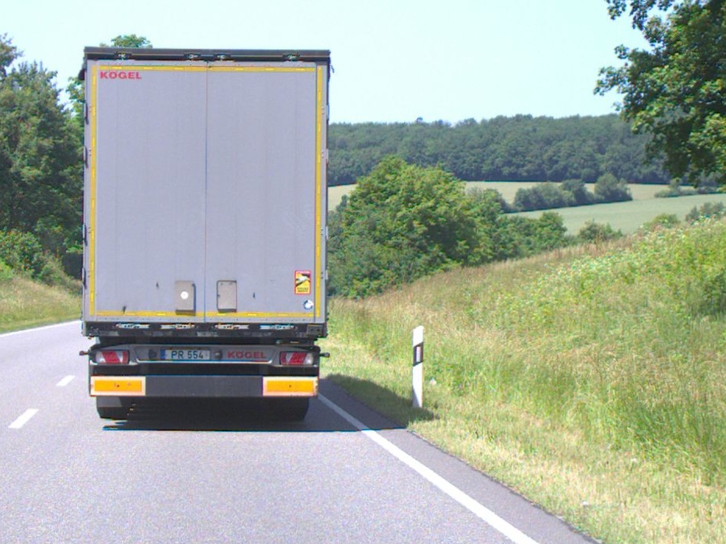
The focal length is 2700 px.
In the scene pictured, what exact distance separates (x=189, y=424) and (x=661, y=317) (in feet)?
56.4

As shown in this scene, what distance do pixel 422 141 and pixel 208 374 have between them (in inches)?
135

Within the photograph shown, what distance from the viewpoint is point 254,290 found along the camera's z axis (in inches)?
1064

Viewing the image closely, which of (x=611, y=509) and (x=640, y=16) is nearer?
(x=611, y=509)

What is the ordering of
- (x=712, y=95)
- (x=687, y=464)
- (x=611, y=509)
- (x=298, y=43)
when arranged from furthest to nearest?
(x=712, y=95) > (x=298, y=43) > (x=687, y=464) > (x=611, y=509)

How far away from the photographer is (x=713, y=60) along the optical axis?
39.1 metres

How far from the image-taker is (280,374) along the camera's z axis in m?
28.2

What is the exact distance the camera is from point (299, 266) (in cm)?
2703

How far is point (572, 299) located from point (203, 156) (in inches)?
1040

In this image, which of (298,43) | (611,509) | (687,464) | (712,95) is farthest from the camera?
(712,95)

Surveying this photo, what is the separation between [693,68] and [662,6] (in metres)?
1.34

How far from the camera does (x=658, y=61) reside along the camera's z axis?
133ft

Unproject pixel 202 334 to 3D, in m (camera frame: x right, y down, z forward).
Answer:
(-1.61, 0.62, 27.03)

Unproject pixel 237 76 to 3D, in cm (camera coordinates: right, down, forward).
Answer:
(-125, -195, 2701)

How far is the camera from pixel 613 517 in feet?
57.2

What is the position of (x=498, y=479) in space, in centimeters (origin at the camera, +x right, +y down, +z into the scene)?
(107, 164, 2152)

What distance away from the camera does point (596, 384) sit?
101 feet

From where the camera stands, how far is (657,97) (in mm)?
42001

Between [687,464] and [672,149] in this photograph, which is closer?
[687,464]

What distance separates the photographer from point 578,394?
103ft

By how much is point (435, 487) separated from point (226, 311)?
277 inches

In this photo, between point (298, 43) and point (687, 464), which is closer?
point (687, 464)

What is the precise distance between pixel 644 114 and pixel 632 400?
15.3 meters
